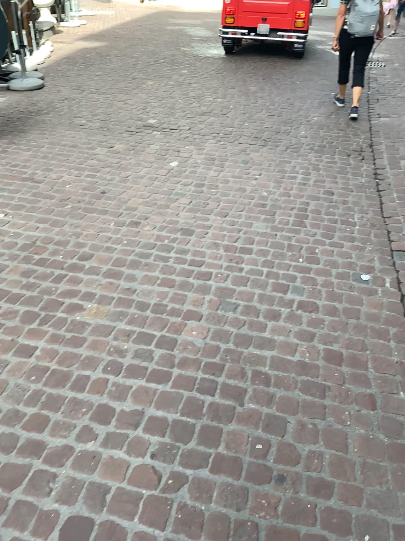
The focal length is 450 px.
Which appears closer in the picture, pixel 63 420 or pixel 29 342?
pixel 63 420

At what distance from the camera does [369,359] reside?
196 cm

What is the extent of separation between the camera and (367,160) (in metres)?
4.01

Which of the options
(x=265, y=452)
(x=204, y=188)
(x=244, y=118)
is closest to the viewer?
(x=265, y=452)

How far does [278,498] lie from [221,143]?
3.45 meters

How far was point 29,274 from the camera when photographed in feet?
8.25

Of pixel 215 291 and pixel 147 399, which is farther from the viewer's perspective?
pixel 215 291

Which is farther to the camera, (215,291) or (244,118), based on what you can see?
(244,118)

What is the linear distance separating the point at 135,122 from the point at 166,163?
121 centimetres

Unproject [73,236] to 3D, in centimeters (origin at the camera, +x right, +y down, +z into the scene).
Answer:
(-82, -18, 286)

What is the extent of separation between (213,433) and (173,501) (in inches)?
11.3

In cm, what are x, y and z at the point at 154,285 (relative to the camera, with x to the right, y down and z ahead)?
(-26, 11, 243)

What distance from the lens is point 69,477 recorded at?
1504 millimetres

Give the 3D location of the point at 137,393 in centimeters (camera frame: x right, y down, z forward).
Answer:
(-26, 52, 181)

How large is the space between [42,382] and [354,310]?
150 cm

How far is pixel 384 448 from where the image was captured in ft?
5.22

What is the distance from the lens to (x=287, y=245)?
9.09ft

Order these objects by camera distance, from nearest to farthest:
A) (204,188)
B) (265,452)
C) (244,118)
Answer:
(265,452), (204,188), (244,118)

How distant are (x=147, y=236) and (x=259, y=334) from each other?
1.10 metres

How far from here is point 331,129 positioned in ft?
15.5

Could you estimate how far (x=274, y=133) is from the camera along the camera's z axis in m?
4.57

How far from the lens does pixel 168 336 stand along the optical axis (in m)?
2.10

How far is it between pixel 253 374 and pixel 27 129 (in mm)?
3897
